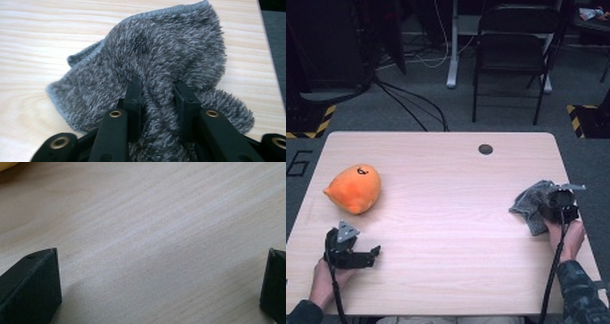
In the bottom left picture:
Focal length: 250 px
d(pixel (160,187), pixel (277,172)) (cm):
6.6
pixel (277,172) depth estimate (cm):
13.9
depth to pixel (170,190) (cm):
13.2
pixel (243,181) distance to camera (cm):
13.6
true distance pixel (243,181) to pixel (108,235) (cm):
7.8
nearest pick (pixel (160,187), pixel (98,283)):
pixel (98,283)
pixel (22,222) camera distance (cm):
12.2
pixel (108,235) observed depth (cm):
11.9
